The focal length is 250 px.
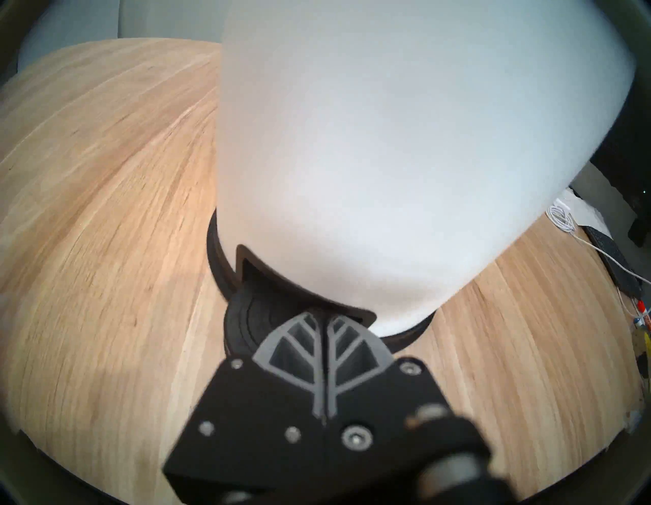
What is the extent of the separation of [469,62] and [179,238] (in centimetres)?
17.4

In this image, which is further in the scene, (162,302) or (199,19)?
(199,19)

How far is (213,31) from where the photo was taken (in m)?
1.822

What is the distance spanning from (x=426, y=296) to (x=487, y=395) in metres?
0.110

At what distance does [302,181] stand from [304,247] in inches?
0.97

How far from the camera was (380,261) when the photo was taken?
0.082m

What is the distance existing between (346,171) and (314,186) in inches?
0.44

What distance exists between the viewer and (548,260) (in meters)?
0.295

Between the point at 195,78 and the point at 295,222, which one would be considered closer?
the point at 295,222

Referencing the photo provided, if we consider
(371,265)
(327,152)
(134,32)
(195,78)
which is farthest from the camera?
(134,32)

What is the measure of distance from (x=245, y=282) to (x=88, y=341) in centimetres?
8.8

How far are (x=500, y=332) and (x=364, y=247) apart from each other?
7.23 inches

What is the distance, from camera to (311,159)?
6.6cm

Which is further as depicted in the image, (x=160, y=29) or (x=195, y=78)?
(x=160, y=29)

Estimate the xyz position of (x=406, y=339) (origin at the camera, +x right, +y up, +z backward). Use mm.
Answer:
(51, -56, -145)

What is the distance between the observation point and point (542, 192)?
0.217ft

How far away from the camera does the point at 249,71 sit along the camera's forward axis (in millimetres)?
64

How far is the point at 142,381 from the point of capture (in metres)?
0.101

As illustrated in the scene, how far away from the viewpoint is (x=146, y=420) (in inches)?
3.58

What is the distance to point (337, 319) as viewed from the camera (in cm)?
10.0

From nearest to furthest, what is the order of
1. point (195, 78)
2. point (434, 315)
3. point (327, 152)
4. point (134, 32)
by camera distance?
1. point (327, 152)
2. point (434, 315)
3. point (195, 78)
4. point (134, 32)

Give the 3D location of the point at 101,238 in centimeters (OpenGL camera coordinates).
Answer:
(-14.3, 0.6, -14.1)

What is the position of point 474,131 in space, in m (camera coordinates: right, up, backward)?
(0.033, 0.025, -0.050)
